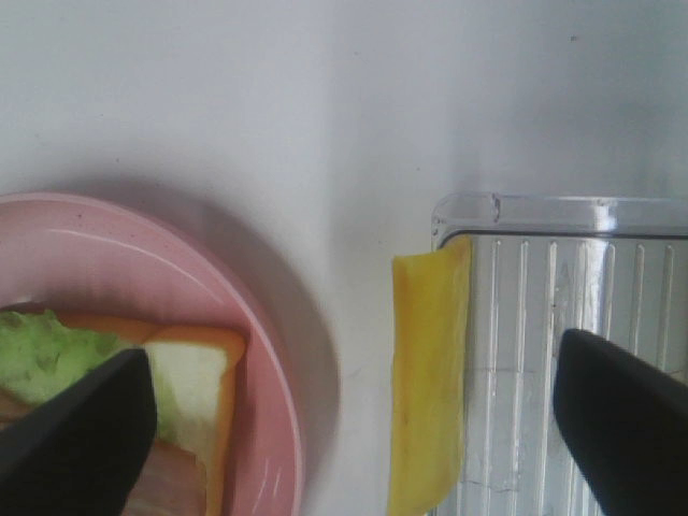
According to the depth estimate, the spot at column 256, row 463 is 9.3 inches from the camera.
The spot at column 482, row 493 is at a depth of 9.2 inches.
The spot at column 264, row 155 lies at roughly 9.0 inches from the camera.
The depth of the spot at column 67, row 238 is 9.2 inches.
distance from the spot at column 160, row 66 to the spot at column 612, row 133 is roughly 7.4 inches
